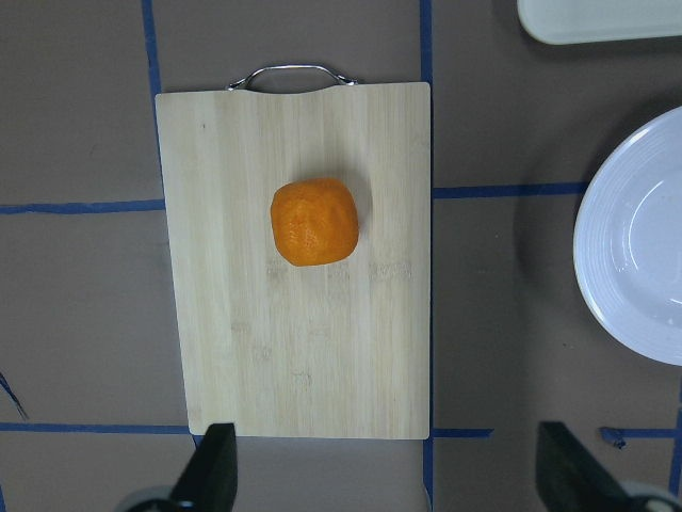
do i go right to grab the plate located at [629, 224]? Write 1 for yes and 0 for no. 1
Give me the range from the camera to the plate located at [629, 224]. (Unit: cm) 42 cm
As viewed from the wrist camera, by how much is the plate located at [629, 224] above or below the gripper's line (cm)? 6 cm up
